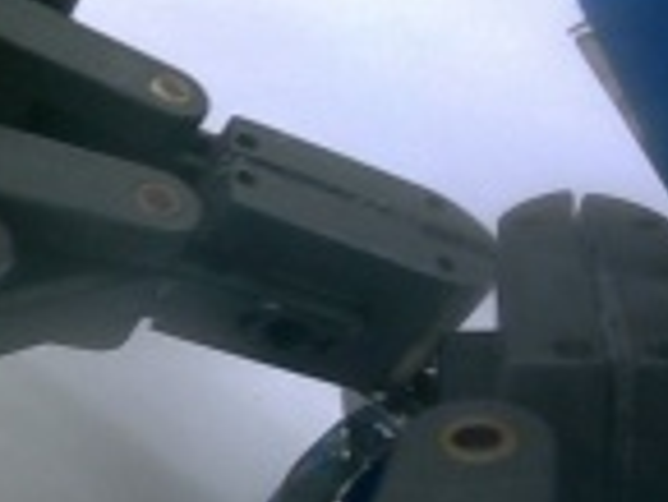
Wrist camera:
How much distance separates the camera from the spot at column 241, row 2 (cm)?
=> 26.8 centimeters
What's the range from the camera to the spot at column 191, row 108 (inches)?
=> 4.9 inches
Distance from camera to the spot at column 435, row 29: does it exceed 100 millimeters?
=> Yes
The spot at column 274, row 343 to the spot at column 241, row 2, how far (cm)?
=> 16.3 centimeters
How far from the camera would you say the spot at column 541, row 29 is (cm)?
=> 25.3 centimeters
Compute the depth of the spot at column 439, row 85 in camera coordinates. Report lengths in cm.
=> 23.8 centimeters
